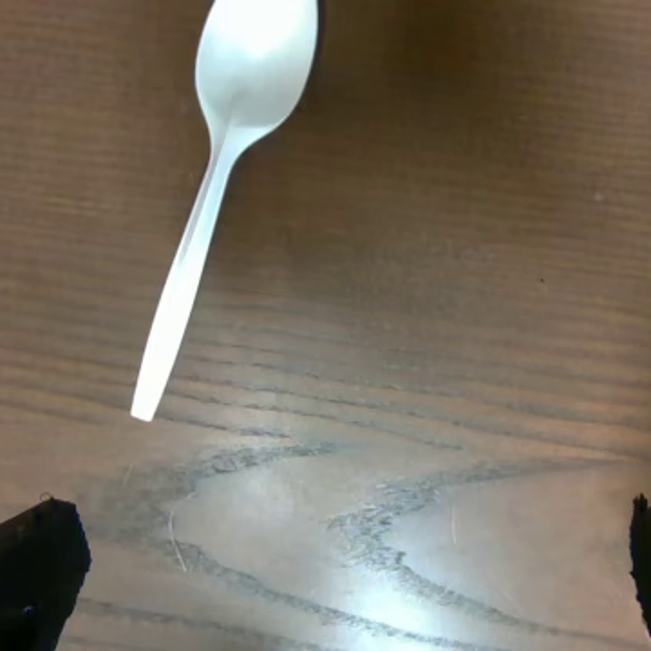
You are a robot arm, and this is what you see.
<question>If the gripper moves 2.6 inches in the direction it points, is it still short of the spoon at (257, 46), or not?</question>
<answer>yes</answer>
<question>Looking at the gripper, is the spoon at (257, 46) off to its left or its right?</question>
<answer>left</answer>
